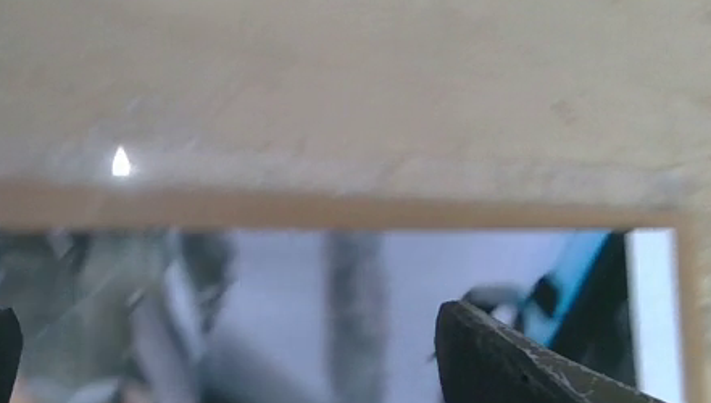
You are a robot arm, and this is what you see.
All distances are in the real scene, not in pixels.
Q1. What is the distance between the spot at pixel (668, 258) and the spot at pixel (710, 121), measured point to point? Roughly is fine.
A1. 72 mm

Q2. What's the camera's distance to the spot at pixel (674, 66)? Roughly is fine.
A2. 340 mm

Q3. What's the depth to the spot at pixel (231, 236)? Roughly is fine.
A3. 284 mm

